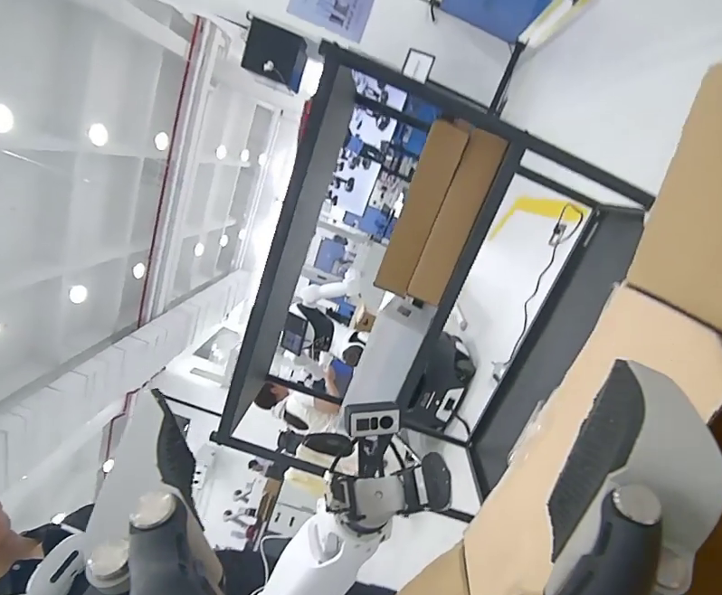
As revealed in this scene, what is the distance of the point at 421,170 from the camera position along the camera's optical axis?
0.754 metres

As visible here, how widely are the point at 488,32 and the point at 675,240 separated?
11.488ft

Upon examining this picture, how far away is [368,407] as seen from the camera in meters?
0.525

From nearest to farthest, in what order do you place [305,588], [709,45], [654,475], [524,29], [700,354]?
[654,475]
[700,354]
[305,588]
[709,45]
[524,29]

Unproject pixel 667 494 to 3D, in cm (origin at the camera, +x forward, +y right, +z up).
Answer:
(7.0, 5.5, -3.6)

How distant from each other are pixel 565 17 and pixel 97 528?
322.5 cm

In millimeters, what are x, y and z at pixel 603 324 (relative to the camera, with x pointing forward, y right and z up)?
(252, 146, -17)

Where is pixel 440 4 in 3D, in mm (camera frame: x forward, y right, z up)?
(3030, 530, 1961)

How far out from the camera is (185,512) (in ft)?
0.279

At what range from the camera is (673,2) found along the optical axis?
148.0 centimetres

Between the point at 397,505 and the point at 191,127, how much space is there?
18.347 feet

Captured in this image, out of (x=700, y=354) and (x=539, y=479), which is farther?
(x=539, y=479)

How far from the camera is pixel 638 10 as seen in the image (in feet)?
5.643

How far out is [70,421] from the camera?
14.659 feet

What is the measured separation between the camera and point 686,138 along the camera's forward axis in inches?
8.59

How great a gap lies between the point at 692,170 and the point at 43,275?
5.227 meters

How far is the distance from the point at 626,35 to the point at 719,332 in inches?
84.60

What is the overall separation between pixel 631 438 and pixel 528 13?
11.090ft

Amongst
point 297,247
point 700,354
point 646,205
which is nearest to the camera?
point 700,354

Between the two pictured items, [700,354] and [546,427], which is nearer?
[700,354]

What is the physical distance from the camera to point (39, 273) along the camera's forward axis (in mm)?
4343

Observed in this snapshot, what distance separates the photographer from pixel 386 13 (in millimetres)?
3157
